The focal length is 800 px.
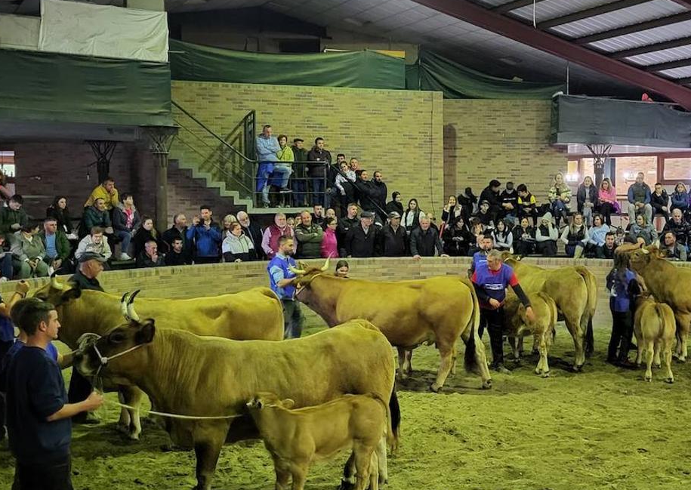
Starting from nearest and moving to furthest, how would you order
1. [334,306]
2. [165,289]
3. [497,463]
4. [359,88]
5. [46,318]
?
1. [46,318]
2. [497,463]
3. [334,306]
4. [165,289]
5. [359,88]

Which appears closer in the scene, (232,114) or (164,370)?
(164,370)

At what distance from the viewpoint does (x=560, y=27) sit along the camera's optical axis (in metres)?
22.2

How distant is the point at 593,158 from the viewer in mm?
26087

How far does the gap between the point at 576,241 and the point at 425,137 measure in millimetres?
6695

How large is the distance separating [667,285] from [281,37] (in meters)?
15.2

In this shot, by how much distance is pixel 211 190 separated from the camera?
1992cm

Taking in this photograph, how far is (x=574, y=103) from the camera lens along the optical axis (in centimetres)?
2392

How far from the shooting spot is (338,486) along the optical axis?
7153 mm

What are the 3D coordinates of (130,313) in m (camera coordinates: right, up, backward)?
(-1.75, -0.56, -6.54)

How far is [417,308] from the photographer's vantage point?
1045 cm

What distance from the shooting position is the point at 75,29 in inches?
644

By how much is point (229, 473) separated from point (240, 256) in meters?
8.30

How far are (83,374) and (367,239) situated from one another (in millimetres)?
10887

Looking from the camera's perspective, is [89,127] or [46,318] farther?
[89,127]

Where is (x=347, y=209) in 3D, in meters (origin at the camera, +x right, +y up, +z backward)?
(0.04, 0.84, -18.82)

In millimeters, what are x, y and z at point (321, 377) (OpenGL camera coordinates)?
(-205, -1133, -6830)

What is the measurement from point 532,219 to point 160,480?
43.1 ft

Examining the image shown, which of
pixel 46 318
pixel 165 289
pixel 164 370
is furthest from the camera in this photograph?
pixel 165 289

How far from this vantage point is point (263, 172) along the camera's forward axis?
19.1 metres

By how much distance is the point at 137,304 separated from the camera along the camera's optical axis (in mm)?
8950

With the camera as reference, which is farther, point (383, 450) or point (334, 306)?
point (334, 306)

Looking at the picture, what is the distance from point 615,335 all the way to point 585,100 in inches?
526
